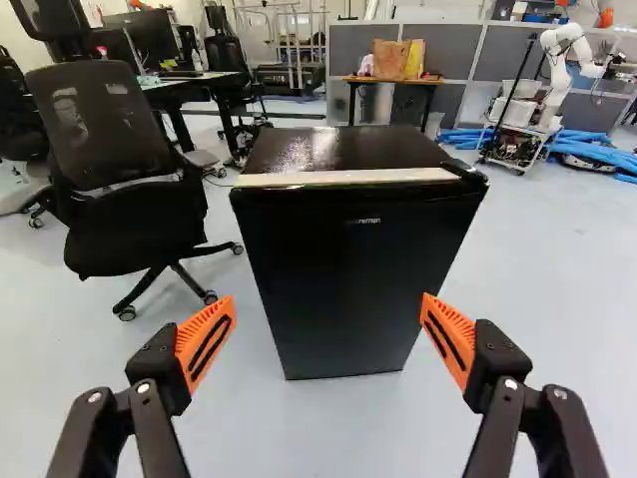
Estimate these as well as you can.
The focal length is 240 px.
What is the depth separation between the black office chair @ column 114, row 180 and pixel column 570, row 40, the farther of the two (m)? Reply in plain English.
Answer:
The depth of pixel column 570, row 40 exceeds that of the black office chair @ column 114, row 180 by 0.77 metres.
What is the depth separation between pixel column 269, row 378 and the wooden table @ column 390, row 81, the farther of the two (m)? Reply in plain English.
Answer:
The depth of the wooden table @ column 390, row 81 exceeds that of pixel column 269, row 378 by 1.52 metres.
What is the depth separation between the small black fridge @ column 343, row 270 and pixel column 579, row 266, the farther of the two (m)? Reply in plain English.
Answer:
The depth of pixel column 579, row 266 exceeds that of the small black fridge @ column 343, row 270 by 0.76 metres.
What is the depth separation between pixel column 349, row 209 and pixel column 339, row 26, the farther of the two (m)? Reply in plain English.
Answer:
The depth of pixel column 339, row 26 exceeds that of pixel column 349, row 209 by 2.22 metres.
What is the depth separation between pixel column 584, row 281 and pixel column 554, row 26, the farther of the two (m)? Reply in plain English.
Answer:
The depth of pixel column 554, row 26 exceeds that of pixel column 584, row 281 by 0.99 metres.
what is distance between the wooden table @ column 390, row 81 and the black office chair @ column 114, row 180
Measure in m. Reply in plain English.
Answer:
From the wooden table @ column 390, row 81 to the black office chair @ column 114, row 180 it is 2.50 metres.
